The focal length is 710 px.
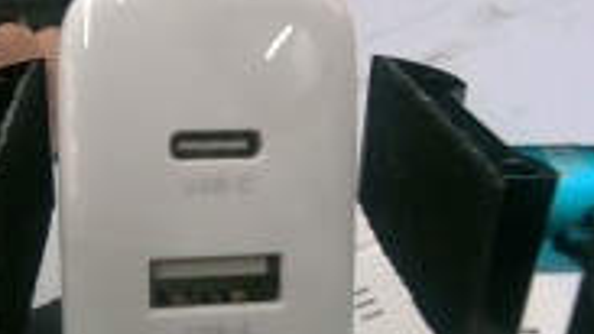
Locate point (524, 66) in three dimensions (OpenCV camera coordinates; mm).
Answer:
(124, -57, 430)

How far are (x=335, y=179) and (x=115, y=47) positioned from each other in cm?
2.3

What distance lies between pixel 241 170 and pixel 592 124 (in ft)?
1.113

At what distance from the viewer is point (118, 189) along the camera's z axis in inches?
2.38

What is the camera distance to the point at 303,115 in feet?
0.212

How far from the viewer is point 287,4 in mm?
63

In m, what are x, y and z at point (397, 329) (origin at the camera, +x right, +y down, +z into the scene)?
(0.032, 0.055, 0.252)

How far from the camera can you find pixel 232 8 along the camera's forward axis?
2.43 inches

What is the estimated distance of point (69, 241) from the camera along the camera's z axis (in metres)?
0.060

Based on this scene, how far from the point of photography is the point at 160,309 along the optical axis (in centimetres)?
6.2

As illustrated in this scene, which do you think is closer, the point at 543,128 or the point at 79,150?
the point at 79,150

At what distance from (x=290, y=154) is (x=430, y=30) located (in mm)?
451

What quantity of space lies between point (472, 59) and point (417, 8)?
9.9 centimetres

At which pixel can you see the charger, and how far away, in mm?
(209, 235), 63 mm

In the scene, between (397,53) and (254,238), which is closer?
(254,238)

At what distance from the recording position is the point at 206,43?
0.061 metres

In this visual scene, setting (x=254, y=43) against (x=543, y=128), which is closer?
(x=254, y=43)

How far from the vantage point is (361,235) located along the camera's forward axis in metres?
0.295
